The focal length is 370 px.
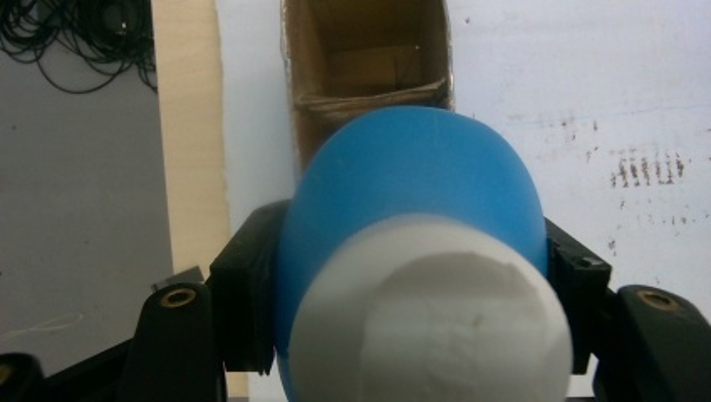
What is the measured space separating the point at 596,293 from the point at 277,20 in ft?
1.40

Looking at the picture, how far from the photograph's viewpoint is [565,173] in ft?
1.25

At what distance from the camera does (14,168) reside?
1.16 m

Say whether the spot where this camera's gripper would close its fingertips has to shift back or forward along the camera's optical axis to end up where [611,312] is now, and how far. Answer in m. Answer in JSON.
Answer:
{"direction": "back", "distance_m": 0.042}

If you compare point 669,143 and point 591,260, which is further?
point 669,143

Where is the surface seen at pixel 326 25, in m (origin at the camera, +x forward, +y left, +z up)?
(0.328, 0.027, 0.159)

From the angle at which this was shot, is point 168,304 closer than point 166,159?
Yes

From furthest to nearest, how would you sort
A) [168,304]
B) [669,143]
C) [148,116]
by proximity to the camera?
[148,116] → [669,143] → [168,304]

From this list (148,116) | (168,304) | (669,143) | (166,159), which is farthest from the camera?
(148,116)

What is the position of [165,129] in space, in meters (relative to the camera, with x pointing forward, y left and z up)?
(0.439, 0.231, 0.087)

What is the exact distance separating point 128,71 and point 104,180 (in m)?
0.35

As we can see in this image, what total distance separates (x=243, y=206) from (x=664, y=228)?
17.86 inches

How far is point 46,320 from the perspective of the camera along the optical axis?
45.93 inches

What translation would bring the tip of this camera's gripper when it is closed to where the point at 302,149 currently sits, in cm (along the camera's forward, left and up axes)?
(13.3, 4.6, 4.2)

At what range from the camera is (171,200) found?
441 millimetres

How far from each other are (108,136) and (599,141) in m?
1.28

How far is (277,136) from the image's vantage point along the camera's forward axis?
16.24 inches

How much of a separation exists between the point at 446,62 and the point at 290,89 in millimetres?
101

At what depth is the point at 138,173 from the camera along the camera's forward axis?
1122mm

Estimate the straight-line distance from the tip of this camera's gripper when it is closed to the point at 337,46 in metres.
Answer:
0.31

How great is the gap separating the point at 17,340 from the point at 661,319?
166.1 centimetres

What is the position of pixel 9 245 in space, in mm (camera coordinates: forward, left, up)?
(1170, 1122, -142)

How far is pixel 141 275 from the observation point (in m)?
1.13

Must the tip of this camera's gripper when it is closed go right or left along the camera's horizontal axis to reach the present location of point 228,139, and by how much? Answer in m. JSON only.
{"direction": "left", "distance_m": 0.156}

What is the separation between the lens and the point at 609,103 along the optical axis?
0.38m

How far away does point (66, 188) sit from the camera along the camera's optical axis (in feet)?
3.77

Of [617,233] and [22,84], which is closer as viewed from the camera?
[617,233]
